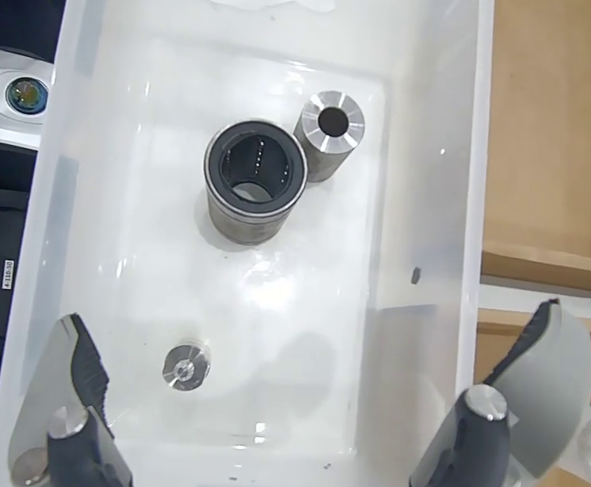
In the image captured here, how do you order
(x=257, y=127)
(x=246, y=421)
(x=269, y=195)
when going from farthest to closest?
(x=269, y=195) > (x=246, y=421) > (x=257, y=127)

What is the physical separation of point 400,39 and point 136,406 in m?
0.288

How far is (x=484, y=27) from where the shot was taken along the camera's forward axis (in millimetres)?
199

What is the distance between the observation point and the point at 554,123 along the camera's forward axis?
0.313 meters

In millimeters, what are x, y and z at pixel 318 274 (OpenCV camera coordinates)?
(14, 22, 262)

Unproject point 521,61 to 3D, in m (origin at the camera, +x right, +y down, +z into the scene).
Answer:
(0.183, -0.148, 0.317)

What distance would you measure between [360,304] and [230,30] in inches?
7.97

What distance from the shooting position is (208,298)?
0.807 ft

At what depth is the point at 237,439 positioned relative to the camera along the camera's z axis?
234mm

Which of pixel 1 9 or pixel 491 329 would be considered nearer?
pixel 491 329

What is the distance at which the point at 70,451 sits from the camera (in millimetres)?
72

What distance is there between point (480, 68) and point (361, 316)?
0.527ft

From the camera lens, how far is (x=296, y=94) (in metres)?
0.281

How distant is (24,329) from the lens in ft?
0.456

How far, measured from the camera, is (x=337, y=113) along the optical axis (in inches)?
8.95

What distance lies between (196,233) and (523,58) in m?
0.297

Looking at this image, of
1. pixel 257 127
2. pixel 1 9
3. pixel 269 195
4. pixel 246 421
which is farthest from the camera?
pixel 1 9

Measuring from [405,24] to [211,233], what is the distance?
0.583 feet

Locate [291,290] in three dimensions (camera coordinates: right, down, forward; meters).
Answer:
(-0.004, 0.032, 0.257)

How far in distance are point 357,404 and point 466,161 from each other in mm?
169

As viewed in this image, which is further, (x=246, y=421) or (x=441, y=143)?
(x=246, y=421)

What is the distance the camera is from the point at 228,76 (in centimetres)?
27.4

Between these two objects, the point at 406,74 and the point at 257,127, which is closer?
the point at 257,127
